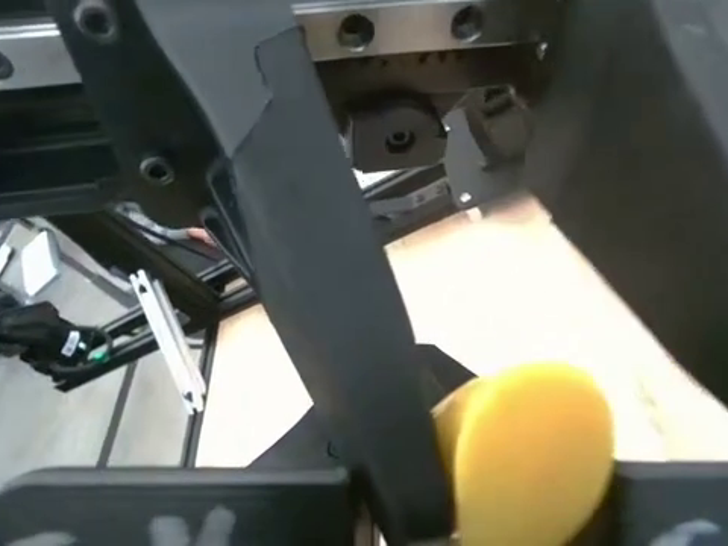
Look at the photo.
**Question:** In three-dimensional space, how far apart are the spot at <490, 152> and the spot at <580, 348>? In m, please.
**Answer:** About 0.183 m.

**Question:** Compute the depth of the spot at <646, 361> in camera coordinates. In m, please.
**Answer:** Roughly 0.295 m.

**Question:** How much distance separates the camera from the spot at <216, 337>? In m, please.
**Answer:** Roughly 0.542 m from the viewpoint.

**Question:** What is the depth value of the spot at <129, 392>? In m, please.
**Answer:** 2.076 m, roughly.

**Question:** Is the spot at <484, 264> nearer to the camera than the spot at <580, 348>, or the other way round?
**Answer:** It looks like the spot at <580, 348> is nearer.

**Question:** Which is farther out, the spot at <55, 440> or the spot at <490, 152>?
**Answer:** The spot at <55, 440> sits farther back.

